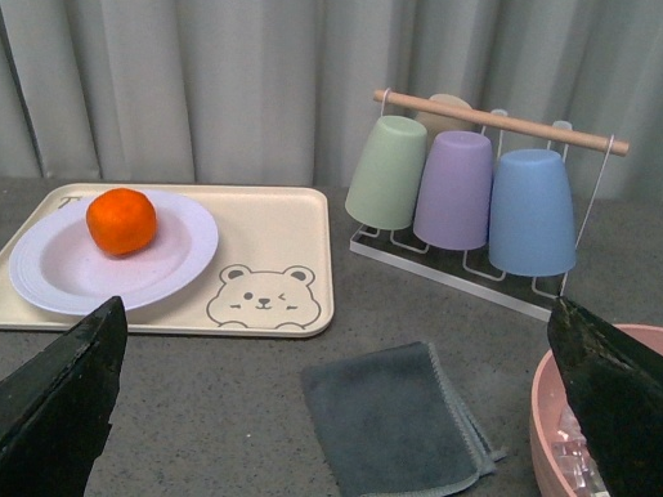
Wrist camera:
Which way is the grey cloth at <397, 433>, left or right of the gripper jaws?
Answer: right
How far away from the viewer does the grey cloth at <397, 433> sit (cm)? Just the number.
Answer: 39.4
I want to point straight at the grey cloth at <397, 433>. In my camera view, up or down?
Answer: down
